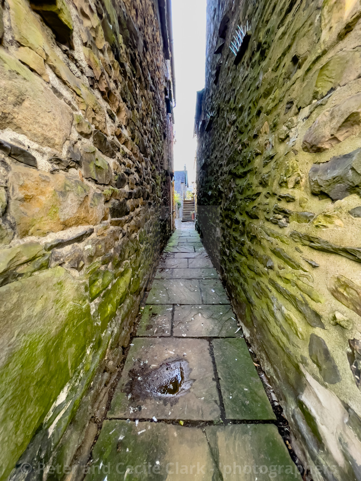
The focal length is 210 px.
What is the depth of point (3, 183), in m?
0.673
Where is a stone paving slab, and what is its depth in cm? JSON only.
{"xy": [168, 383], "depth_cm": 120.3}
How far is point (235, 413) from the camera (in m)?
1.070
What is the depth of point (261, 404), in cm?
110.4
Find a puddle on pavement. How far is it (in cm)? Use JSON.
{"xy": [160, 380], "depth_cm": 121.8}
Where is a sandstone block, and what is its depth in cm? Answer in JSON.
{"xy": [50, 202], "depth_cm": 82.1}
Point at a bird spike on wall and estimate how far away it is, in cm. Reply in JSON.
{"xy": [239, 38], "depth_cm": 179.0}
